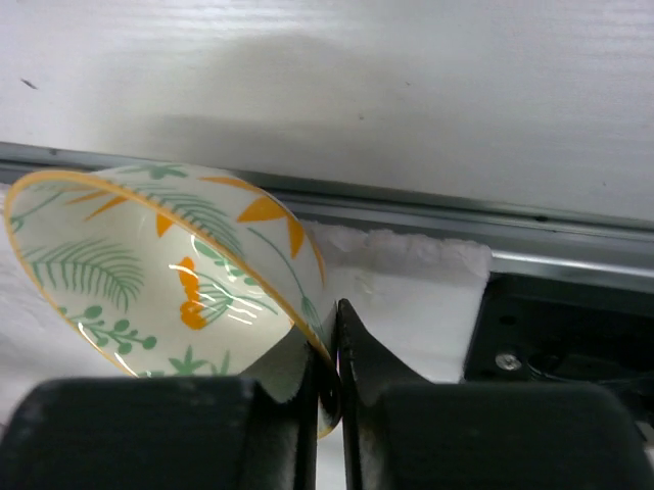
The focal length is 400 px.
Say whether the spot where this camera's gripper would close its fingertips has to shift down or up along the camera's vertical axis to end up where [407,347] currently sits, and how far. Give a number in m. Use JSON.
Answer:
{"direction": "down", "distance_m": 0.028}

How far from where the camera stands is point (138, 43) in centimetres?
12.7

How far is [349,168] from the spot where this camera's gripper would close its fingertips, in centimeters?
4.8

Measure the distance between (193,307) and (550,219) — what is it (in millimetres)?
143

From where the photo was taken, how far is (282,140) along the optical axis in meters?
0.14

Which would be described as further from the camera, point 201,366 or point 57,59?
point 201,366

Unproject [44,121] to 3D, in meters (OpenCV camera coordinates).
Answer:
(-0.119, -0.053, 0.163)

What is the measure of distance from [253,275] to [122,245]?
0.09 metres

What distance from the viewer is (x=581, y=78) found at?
10.0 centimetres

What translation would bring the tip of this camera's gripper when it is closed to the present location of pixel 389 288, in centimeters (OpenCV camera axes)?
(2.4, -0.3, 1.8)

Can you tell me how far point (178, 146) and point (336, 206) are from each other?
65 millimetres

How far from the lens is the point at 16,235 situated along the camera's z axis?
0.13 metres

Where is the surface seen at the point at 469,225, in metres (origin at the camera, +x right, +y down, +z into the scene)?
(0.047, -0.009, 0.140)

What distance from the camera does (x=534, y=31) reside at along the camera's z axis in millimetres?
96

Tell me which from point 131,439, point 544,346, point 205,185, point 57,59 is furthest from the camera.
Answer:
point 544,346

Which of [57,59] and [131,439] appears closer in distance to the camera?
[131,439]

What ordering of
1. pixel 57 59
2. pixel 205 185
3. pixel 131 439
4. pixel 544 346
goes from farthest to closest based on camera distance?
1. pixel 544 346
2. pixel 57 59
3. pixel 205 185
4. pixel 131 439

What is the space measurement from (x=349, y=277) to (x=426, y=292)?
1.26 inches

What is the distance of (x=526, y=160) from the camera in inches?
4.70

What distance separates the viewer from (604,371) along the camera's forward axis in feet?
0.53

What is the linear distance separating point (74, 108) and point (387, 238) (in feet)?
0.43

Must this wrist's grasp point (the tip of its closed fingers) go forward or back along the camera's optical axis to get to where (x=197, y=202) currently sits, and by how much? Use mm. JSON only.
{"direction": "back", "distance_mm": 49}

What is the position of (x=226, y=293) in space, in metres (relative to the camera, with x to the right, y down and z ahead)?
(-0.047, 0.018, 0.173)

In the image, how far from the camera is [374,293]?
0.17m

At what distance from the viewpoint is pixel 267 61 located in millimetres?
120

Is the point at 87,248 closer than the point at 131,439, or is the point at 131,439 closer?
the point at 131,439
